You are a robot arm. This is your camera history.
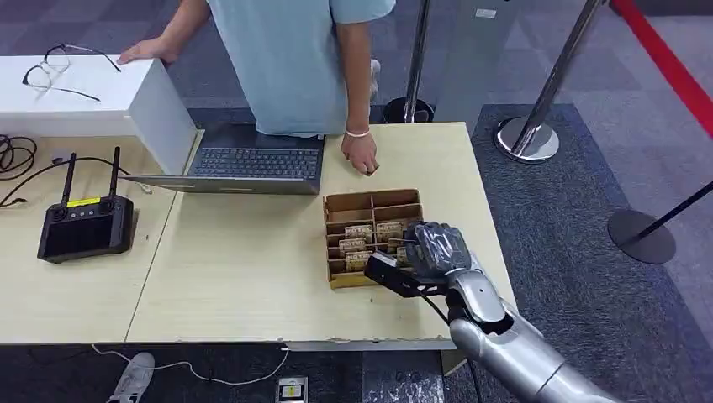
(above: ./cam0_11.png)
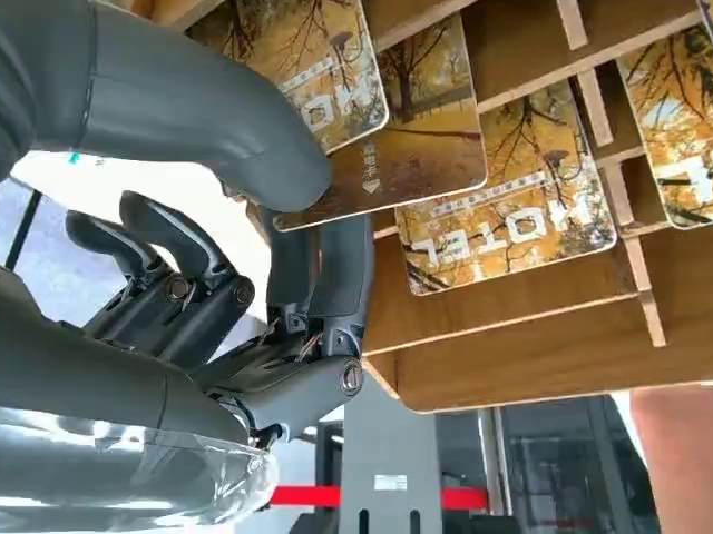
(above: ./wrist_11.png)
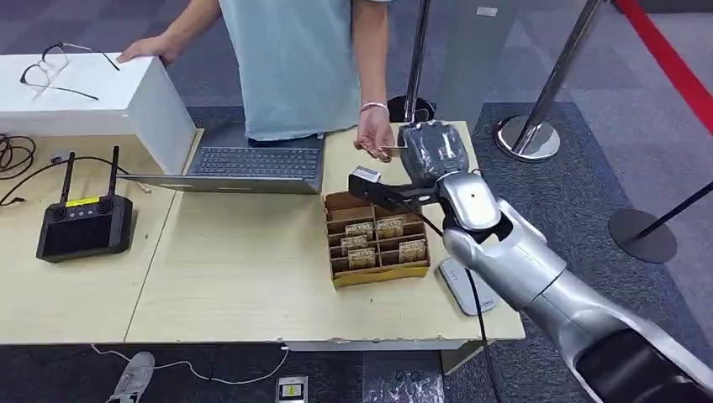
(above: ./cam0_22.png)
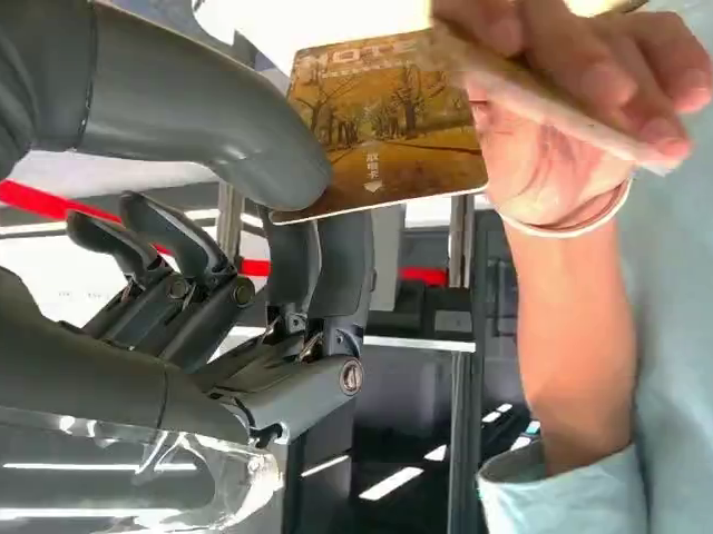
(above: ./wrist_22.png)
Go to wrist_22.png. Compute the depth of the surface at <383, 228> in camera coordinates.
107.3cm
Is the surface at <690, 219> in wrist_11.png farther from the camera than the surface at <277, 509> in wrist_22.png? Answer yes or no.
No
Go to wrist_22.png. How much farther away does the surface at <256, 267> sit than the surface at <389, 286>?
40.0cm
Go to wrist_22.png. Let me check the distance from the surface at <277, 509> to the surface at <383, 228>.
337.6cm
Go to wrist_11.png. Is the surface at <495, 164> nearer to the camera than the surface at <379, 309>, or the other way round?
The surface at <495, 164>
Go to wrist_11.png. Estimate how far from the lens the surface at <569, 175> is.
13.0cm
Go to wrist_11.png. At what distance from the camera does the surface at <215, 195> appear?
30.3cm
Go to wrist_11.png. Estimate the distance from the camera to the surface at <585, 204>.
12.7cm
